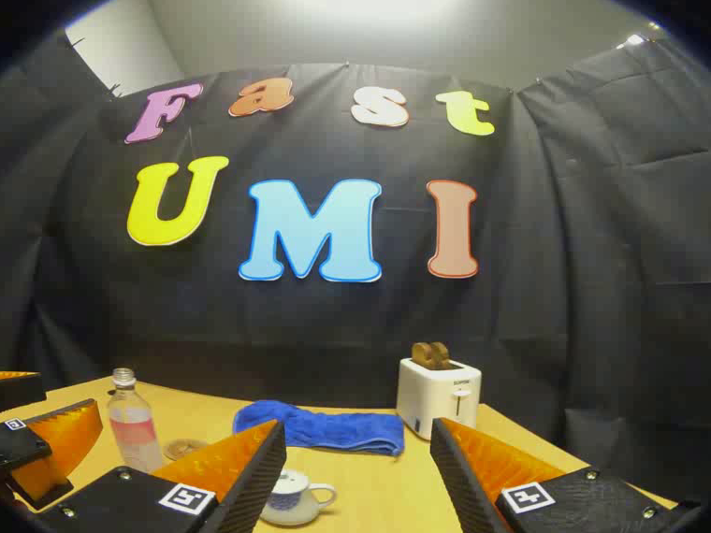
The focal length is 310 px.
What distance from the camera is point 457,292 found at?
2.445 feet

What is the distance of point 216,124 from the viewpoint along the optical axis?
32.73 inches

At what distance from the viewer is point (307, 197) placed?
30.47 inches

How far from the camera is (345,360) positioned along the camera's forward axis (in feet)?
2.269

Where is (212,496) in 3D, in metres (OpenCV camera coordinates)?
(-0.044, 0.075, 0.054)

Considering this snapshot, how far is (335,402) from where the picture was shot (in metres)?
0.673

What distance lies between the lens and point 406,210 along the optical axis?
0.777 meters

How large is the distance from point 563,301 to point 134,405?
0.992 m

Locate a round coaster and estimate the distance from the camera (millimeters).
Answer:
(186, 446), 371 millimeters

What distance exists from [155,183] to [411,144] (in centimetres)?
80.3

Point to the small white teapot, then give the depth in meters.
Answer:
(293, 496), 0.214 meters

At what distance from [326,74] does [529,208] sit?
0.920 meters

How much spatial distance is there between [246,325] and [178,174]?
1.895 feet

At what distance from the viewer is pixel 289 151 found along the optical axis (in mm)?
814

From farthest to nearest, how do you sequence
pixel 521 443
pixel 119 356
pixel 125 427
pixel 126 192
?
pixel 126 192, pixel 119 356, pixel 521 443, pixel 125 427

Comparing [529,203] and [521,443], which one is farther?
[529,203]

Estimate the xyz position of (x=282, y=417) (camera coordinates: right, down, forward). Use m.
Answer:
(-0.149, 0.341, 0.516)

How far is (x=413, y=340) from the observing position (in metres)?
0.712

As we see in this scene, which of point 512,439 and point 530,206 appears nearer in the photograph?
point 512,439
